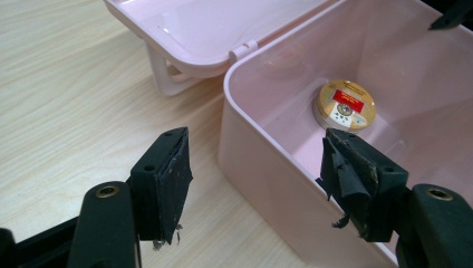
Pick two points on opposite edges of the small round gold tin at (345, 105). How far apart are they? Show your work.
Real size ≈ 7.2 cm
Edge pixels: (314, 100), (375, 110)
Size in pixels = sqrt((375 - 314)^2 + (110 - 100)^2) = 62 px
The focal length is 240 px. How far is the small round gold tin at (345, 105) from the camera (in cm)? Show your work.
Distance from the camera = focal length * real size / size in pixels = 240 * 7.2 / 62 = 27.9 cm
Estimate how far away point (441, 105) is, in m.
0.25
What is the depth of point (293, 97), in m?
0.31
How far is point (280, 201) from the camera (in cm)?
17.6
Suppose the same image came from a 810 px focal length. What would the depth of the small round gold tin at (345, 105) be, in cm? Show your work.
Distance from the camera = focal length * real size / size in pixels = 810 * 7.2 / 62 = 94.1 cm
